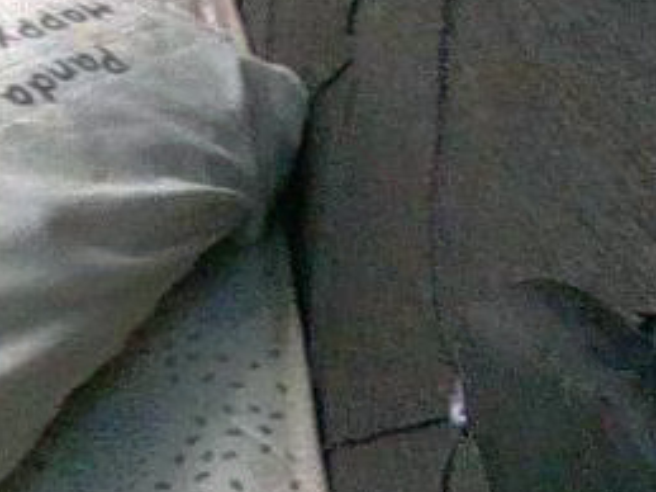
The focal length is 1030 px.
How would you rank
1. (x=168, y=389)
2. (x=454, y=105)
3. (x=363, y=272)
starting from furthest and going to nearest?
(x=168, y=389) > (x=363, y=272) > (x=454, y=105)

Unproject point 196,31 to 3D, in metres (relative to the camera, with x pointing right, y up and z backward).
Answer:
(-0.083, 0.133, -0.640)

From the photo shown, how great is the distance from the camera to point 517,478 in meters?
0.098

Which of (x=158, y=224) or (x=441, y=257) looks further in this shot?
(x=158, y=224)

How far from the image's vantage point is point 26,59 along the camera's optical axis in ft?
1.771

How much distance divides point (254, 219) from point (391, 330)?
0.236 meters

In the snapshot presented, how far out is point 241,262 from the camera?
679mm

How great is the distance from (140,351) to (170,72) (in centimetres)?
16.5

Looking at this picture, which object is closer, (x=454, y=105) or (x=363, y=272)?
(x=454, y=105)

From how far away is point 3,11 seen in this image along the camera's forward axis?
0.571 metres

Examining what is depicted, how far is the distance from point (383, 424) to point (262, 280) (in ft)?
0.741

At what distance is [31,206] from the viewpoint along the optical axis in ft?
1.584

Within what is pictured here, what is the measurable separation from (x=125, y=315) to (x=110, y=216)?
56 millimetres

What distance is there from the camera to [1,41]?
544mm

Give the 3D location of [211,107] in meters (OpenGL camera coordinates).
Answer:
(-0.070, 0.081, -0.610)

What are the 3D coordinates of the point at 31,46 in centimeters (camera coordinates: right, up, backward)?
(-16.2, 10.9, -54.9)

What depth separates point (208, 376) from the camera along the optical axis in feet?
1.979

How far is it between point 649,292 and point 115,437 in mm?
368

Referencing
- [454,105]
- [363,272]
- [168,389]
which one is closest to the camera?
[454,105]

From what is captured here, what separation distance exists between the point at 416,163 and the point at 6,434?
0.223 meters

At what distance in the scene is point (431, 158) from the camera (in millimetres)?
406

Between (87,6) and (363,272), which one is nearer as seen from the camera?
(363,272)

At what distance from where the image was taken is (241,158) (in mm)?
626
